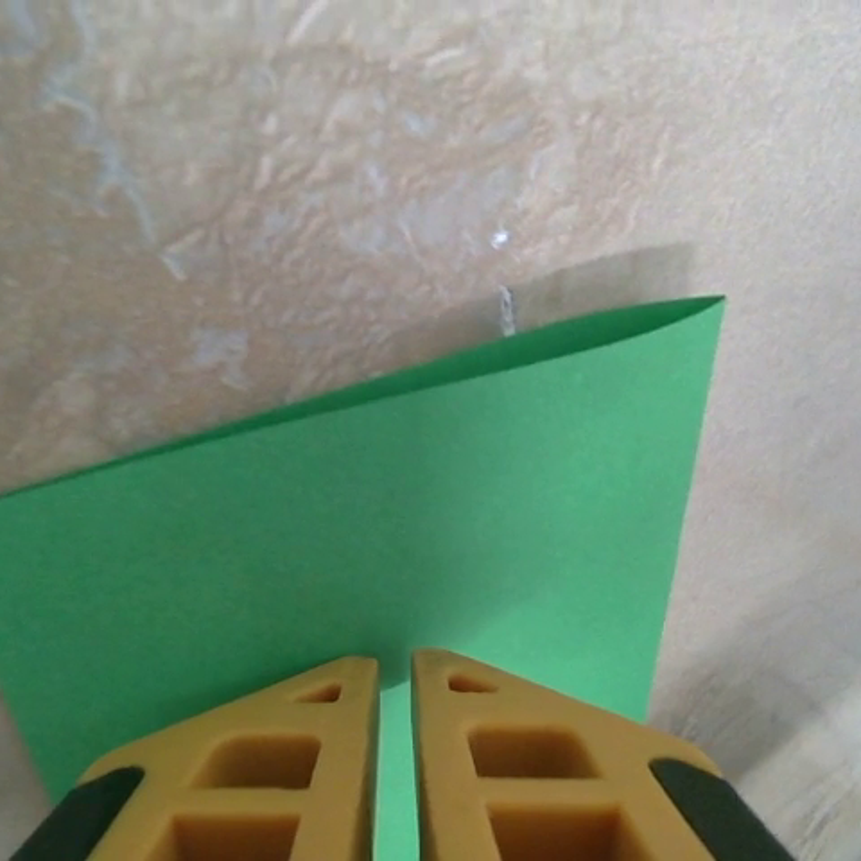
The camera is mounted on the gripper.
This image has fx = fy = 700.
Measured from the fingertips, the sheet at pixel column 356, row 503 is 0.028 metres away.
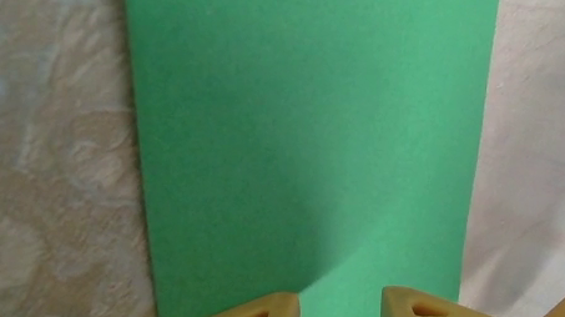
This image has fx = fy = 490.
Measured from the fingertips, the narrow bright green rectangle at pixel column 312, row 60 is 0.048 metres away.
